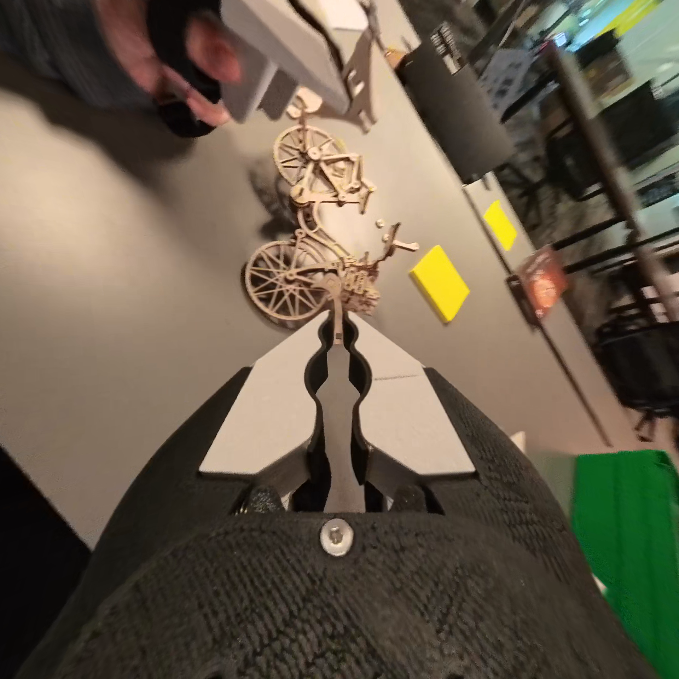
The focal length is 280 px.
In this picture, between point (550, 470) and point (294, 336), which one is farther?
point (550, 470)

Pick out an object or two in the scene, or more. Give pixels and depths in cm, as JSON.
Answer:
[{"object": "yellow notepad", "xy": [437, 280], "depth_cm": 35.6}, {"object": "grey worktop", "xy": [111, 258], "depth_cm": 17.3}, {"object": "pale wooden bicycle model", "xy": [308, 270], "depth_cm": 23.4}]

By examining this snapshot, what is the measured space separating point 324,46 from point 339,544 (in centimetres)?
18.7

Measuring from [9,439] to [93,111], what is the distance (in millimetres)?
206

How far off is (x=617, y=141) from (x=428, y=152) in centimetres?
297.3

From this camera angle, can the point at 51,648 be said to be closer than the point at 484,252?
Yes

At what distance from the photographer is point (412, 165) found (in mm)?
410

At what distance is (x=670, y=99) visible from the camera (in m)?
3.75

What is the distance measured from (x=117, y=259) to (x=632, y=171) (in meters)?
6.62

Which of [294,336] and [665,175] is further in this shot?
[665,175]

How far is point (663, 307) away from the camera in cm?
167.4

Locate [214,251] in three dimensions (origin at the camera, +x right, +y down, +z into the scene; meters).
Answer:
(-0.092, -0.065, 0.211)

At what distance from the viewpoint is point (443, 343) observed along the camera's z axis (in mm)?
338

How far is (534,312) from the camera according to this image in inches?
18.59

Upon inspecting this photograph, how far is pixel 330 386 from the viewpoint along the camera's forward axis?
235 mm

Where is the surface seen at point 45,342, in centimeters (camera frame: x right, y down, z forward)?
(-15.1, 0.2, 14.7)

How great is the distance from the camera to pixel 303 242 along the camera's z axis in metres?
0.24

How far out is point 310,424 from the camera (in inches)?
2.98
